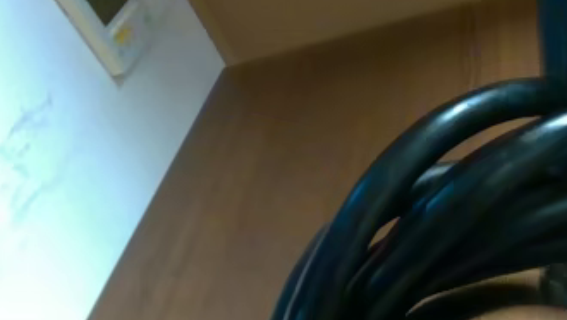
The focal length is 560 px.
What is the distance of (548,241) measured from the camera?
7.7 centimetres

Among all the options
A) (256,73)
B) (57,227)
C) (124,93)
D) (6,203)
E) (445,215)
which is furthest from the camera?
(256,73)

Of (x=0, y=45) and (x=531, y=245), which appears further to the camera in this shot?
(x=0, y=45)

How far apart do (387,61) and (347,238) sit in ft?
2.302

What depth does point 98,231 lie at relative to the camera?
655 mm

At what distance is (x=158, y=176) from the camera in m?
0.764

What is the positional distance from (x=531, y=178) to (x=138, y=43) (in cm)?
73.5

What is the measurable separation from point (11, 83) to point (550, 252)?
612 mm

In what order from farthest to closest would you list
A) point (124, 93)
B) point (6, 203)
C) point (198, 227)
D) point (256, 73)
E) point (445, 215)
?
point (256, 73) > point (124, 93) > point (198, 227) > point (6, 203) > point (445, 215)

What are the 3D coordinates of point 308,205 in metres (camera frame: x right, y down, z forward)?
(0.028, 0.050, 0.599)

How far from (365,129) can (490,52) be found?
0.178 metres

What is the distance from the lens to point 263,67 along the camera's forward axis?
89.6 centimetres

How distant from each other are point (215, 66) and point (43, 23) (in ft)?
1.074

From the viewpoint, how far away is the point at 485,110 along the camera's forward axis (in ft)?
0.262

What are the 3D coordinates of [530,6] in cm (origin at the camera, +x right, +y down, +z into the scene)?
(31.3, -19.4, 70.2)

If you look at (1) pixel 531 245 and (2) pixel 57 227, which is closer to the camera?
(1) pixel 531 245

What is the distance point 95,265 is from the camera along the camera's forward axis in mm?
640

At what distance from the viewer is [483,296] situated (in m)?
0.083

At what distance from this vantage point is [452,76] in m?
0.661

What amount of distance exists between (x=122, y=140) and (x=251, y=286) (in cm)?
28.5

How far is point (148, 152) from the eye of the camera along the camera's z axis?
0.755 metres

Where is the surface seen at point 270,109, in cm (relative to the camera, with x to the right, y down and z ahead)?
(-1.7, -6.9, 78.9)

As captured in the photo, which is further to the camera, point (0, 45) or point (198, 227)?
point (198, 227)
